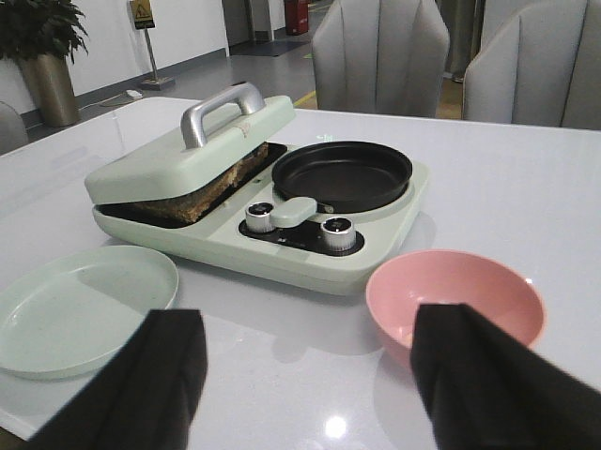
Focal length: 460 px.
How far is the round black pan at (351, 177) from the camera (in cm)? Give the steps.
Actual size ≈ 15.7 cm
Edge pixels: (272, 177), (409, 177)
Apparent size = 409 - 272 = 137 px
Depth = focal length × actual size / apparent size = 460 × 15.7 / 137 = 52.7 cm
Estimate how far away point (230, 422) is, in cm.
35.0
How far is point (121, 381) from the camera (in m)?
0.08
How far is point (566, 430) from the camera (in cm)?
6.4
